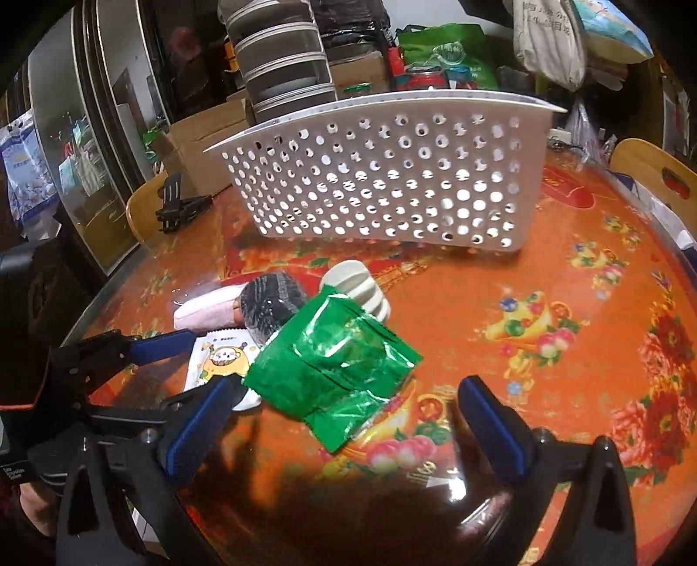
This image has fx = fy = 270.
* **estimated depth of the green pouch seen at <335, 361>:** 12.6cm
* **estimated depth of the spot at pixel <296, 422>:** 13.9cm
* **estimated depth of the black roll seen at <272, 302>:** 14.9cm
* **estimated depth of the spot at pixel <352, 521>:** 9.4cm
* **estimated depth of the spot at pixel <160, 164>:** 145.1cm
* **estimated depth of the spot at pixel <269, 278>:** 16.9cm
